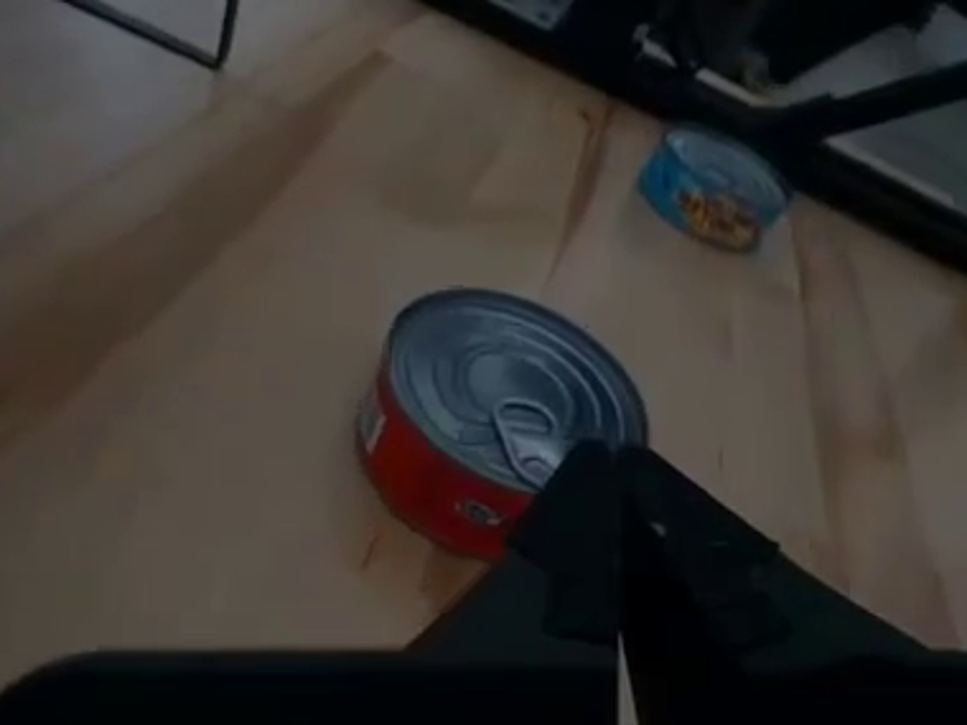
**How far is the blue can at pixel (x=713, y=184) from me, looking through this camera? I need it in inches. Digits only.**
17.7

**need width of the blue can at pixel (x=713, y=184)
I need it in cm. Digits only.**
8.0

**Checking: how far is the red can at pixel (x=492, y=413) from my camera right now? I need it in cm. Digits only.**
23.5

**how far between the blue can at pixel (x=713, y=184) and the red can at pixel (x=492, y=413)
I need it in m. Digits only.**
0.262

